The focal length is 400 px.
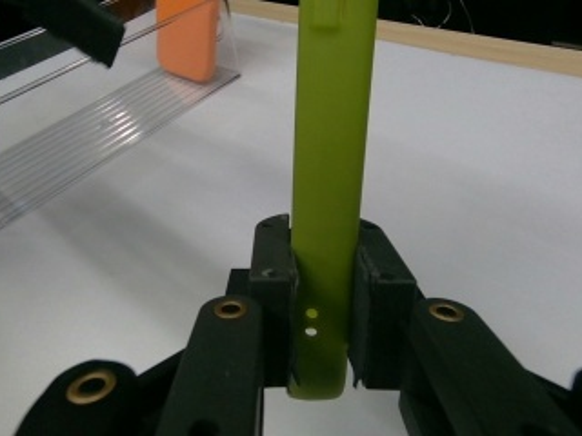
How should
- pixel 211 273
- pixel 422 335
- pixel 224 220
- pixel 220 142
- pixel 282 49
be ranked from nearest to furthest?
pixel 422 335 < pixel 211 273 < pixel 224 220 < pixel 220 142 < pixel 282 49

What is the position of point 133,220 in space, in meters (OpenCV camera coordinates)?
(-0.101, 0.002, 0.250)

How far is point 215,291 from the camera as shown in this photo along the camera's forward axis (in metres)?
0.207

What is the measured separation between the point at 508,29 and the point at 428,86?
4.283 feet

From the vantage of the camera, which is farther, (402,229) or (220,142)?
(220,142)

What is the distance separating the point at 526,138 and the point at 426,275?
134mm

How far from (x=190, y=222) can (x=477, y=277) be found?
0.163 metres

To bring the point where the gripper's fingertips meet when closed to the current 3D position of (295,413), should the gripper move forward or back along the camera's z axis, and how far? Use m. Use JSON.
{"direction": "forward", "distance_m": 0.050}

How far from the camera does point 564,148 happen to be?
0.832ft

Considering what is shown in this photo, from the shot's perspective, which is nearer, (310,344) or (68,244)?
(310,344)

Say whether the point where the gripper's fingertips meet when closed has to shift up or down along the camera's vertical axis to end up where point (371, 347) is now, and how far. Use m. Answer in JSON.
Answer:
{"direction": "down", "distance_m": 0.019}

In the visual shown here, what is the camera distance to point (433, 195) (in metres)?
0.238

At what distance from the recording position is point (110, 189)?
27.5 centimetres

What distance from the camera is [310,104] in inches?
3.00

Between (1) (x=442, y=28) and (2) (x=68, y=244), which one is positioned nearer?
(2) (x=68, y=244)

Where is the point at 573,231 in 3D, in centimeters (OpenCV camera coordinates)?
(14.7, 0.7, 20.9)

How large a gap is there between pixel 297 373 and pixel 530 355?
0.127 m

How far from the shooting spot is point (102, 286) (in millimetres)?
217

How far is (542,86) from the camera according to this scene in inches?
11.98

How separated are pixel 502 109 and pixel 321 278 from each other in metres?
0.265

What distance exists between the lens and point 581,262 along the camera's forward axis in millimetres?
196

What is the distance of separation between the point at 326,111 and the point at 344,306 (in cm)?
4.2

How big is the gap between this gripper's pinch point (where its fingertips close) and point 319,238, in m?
0.028

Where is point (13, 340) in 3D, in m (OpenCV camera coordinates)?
(-0.144, 0.064, 0.199)

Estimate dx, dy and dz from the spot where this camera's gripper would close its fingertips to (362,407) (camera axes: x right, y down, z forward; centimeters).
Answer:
(2.4, 7.1, 4.8)

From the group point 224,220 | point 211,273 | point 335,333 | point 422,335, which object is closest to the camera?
point 422,335

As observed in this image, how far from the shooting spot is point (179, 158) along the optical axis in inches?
11.45
